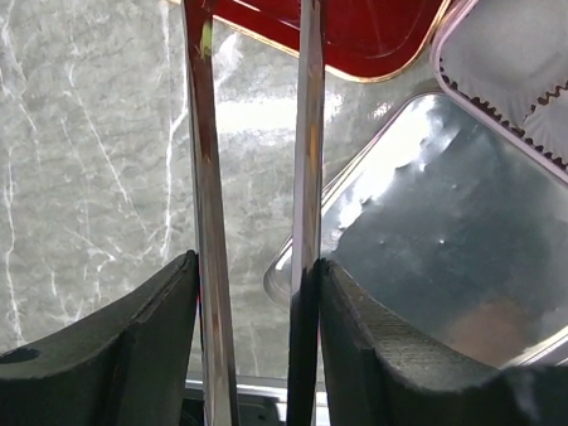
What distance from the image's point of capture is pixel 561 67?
0.731 feet

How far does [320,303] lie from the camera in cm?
13.9

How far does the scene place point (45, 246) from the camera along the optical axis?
1.298ft

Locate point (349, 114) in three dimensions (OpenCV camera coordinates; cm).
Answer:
(3.7, -5.6, 28.1)

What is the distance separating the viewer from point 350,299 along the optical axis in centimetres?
10.7

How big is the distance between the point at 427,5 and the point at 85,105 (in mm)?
219

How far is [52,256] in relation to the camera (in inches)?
15.71

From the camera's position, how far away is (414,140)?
0.279m

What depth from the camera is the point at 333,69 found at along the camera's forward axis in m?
0.255

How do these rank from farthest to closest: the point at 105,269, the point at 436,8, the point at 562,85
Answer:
the point at 105,269 > the point at 436,8 > the point at 562,85

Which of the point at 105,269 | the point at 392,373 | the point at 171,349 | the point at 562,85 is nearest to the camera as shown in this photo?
the point at 392,373

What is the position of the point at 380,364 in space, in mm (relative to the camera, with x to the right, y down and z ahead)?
(14, 22, 72)

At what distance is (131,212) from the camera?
0.356 meters

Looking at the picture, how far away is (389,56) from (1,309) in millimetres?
410

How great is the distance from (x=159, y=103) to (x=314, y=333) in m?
0.219

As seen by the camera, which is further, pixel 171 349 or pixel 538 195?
pixel 538 195

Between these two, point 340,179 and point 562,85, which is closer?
point 562,85

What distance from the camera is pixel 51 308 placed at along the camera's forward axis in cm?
43.3

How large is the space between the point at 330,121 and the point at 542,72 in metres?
0.110

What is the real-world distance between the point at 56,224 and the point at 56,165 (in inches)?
2.13

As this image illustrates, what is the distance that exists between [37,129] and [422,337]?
328 mm

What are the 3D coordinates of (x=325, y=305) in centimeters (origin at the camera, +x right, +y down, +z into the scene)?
(1.1, 2.4, 12.9)

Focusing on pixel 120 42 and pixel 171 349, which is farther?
pixel 120 42
